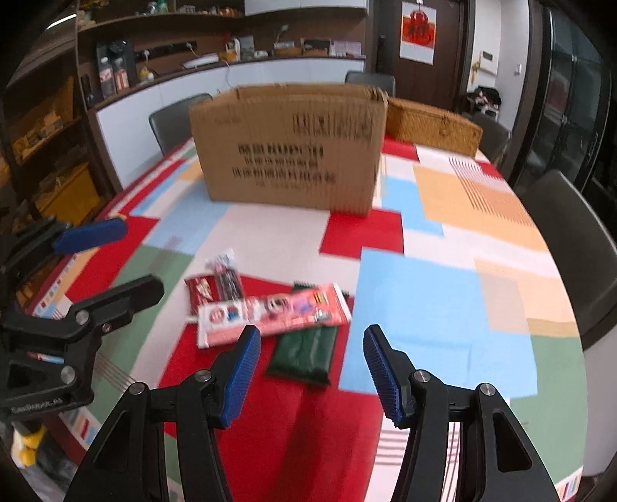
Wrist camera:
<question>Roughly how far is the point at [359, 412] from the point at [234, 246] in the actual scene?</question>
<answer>About 8.6 inches.</answer>
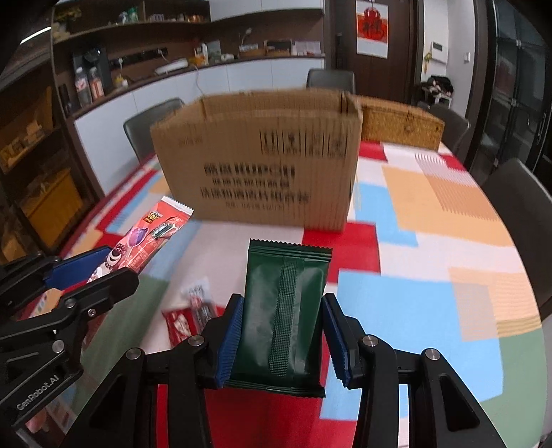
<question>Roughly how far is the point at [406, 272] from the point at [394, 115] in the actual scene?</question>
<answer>About 16.6 inches.</answer>
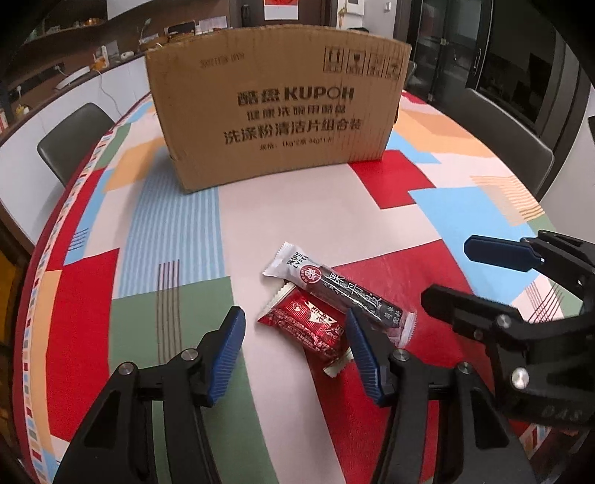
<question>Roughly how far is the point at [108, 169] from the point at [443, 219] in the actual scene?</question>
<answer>About 18.5 inches.</answer>
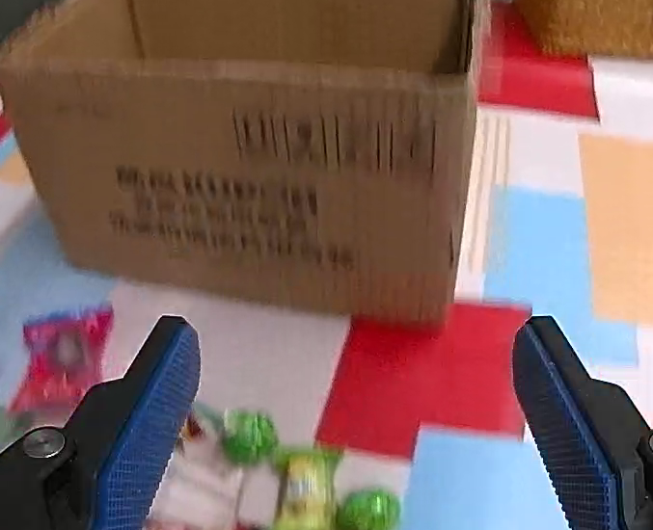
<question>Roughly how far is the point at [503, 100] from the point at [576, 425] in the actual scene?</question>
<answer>About 16.8 inches.</answer>
